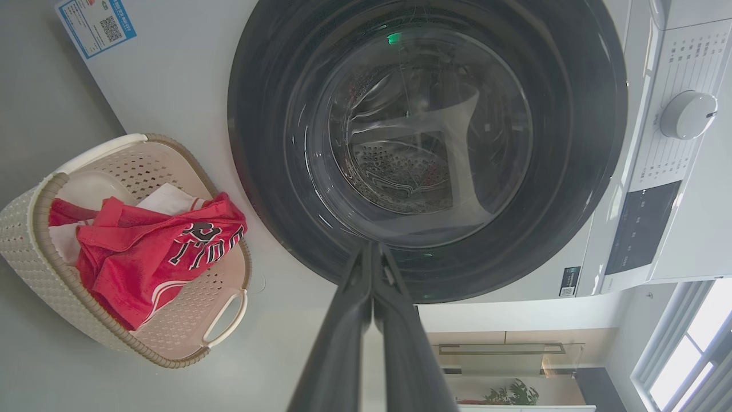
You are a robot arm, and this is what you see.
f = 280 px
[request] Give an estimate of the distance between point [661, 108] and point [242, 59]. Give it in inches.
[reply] 16.7
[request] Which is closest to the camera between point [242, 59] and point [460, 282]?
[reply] point [242, 59]
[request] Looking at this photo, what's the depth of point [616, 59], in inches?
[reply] 9.0
